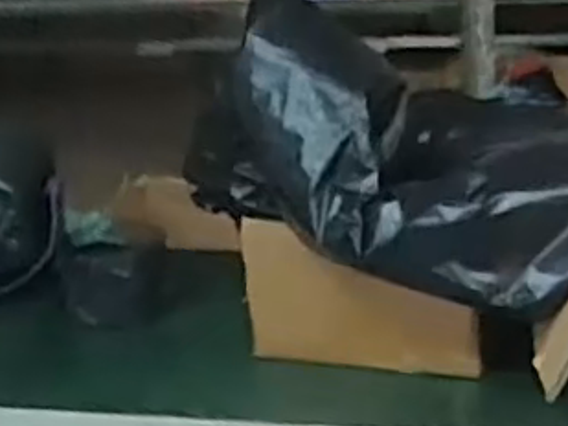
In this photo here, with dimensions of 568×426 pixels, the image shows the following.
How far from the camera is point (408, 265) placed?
803 mm

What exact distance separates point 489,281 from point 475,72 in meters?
1.64

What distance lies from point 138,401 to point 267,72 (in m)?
0.41

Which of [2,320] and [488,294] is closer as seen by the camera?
[488,294]

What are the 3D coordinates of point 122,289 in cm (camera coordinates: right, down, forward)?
(-16.7, 8.0, 113.5)

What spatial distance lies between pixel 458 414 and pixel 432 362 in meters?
0.05

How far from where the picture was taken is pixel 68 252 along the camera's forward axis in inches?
45.52

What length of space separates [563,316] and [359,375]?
0.23 meters

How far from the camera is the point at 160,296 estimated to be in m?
1.12

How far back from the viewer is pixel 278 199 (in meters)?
0.89

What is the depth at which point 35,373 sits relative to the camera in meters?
1.13

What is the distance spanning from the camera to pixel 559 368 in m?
0.78

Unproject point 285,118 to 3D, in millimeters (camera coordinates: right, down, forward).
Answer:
(2, -74, 840)

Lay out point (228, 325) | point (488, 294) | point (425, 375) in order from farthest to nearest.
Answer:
point (228, 325)
point (425, 375)
point (488, 294)

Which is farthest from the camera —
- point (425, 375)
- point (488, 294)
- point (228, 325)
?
point (228, 325)

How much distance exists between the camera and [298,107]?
2.752 feet

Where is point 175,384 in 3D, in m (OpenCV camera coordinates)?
(-0.108, 0.174, 1.084)

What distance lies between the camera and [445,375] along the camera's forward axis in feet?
3.09

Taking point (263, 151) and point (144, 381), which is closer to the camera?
point (263, 151)

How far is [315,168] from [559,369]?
245mm

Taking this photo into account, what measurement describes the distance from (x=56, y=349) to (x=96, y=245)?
11.7 centimetres

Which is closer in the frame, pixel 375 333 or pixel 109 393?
pixel 375 333

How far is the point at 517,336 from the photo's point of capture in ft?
2.98
